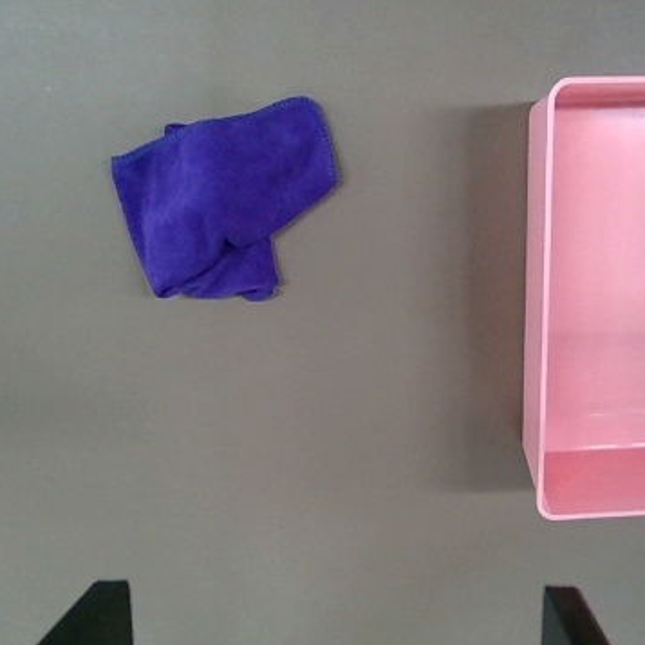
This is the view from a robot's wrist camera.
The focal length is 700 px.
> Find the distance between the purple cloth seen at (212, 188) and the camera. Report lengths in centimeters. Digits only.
52.2
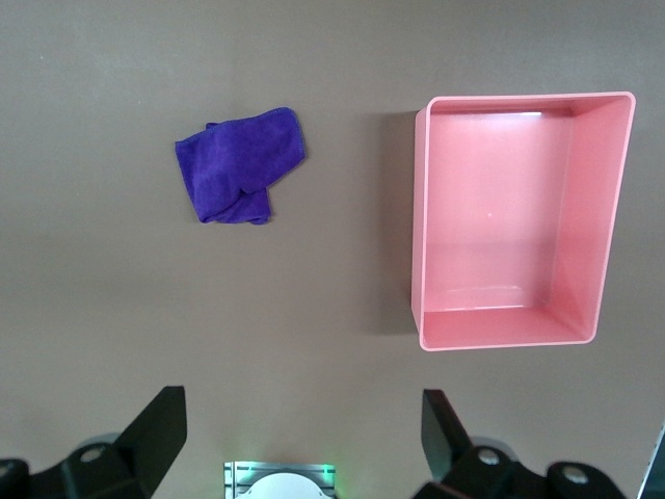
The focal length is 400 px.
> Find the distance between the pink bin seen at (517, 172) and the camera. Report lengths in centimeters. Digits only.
56.9
